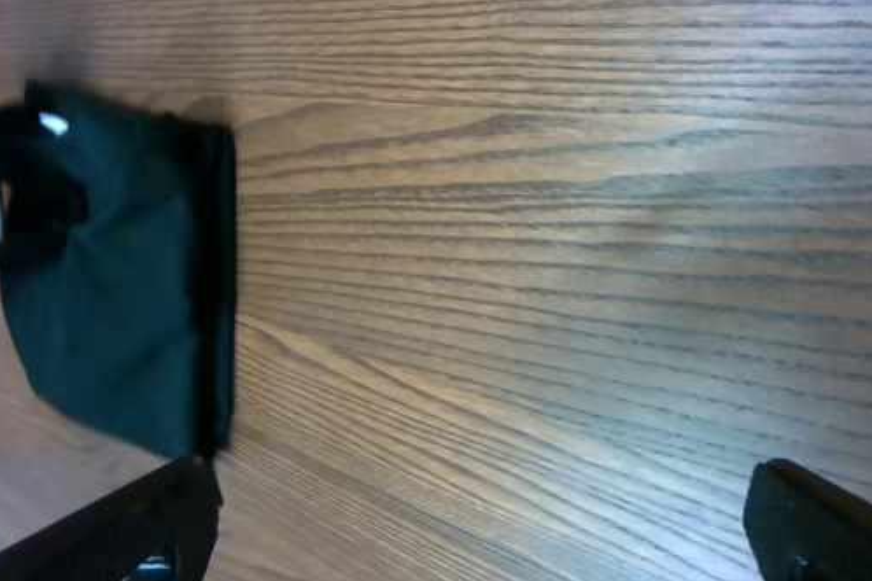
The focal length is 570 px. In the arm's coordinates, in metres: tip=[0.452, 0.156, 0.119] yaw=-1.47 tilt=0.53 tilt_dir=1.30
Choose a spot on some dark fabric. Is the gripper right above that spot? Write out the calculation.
Dark fabric: pixel (119, 310)
Spot straight below the gripper: (655, 304)
Offset right in the picture ≈ -0.316 m
Offset up in the picture ≈ -0.045 m
Picture right, in the arm's axes = (cos(yaw), sin(yaw)) = (cos(-1.47), sin(-1.47)) = (0.101, -0.995)
Picture up, in the arm's axes = (-sin(yaw), cos(yaw)) = (0.995, 0.101)
Move = offset right * picture right + offset up * picture up = -0.316 * (0.101, -0.995) + (-0.045) * (0.995, 0.101) = (-0.077, 0.310) m
Target = tip + move = (0.452, 0.156) + (-0.077, 0.310) = (0.375, 0.466) m
Length of the move = sqrt((-0.077)^2 + 0.310^2) = 0.319 m
Lined up (within 0.02 m)? 0.319 >= 0.02, so no
